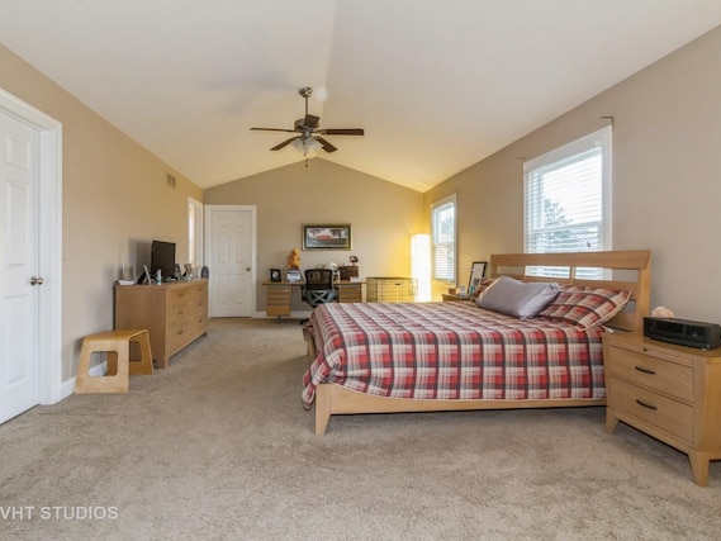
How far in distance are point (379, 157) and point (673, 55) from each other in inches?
162

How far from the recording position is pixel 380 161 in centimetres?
657

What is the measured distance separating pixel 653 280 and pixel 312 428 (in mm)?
2456

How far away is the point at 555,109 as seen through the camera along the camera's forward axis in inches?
143

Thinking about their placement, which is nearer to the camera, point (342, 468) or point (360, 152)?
point (342, 468)

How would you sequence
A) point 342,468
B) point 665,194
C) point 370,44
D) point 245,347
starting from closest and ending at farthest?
point 342,468 → point 665,194 → point 370,44 → point 245,347

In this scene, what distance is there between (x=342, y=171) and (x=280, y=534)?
6.58m

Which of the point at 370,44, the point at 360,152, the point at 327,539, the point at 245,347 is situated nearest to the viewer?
the point at 327,539

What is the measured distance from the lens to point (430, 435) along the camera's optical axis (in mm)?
2481

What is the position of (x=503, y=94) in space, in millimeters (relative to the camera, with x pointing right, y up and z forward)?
(1220, 1509, 3572)

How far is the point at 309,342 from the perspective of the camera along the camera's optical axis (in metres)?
4.18

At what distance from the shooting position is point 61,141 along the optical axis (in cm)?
295

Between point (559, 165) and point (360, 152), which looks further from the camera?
point (360, 152)

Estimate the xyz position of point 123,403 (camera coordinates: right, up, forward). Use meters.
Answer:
(-1.73, -0.97, 2.92)

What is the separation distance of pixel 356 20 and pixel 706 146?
7.97ft

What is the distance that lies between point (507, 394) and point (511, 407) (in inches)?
3.6

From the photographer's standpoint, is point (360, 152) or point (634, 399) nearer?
point (634, 399)

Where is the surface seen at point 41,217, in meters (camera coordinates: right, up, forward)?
(-2.29, 0.38, 2.84)

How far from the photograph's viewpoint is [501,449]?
2307mm

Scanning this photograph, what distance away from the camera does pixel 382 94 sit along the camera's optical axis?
4209mm

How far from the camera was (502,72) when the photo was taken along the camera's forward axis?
3262 mm

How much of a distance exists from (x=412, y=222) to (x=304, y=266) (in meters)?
2.15

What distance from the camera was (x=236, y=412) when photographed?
2.80 m
